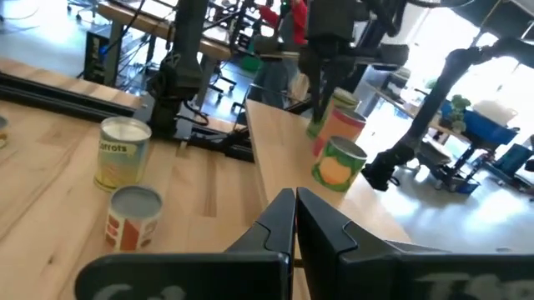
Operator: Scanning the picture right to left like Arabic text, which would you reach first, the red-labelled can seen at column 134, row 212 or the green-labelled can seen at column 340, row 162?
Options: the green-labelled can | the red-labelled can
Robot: the green-labelled can
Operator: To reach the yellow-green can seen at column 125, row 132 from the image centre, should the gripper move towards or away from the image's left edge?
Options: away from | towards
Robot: towards
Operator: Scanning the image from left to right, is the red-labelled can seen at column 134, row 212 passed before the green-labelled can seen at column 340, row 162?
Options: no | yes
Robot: yes
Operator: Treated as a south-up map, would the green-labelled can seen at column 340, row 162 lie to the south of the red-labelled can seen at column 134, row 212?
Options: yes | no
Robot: yes
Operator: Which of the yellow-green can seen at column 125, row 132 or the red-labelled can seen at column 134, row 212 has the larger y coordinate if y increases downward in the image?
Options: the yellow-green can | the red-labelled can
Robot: the red-labelled can
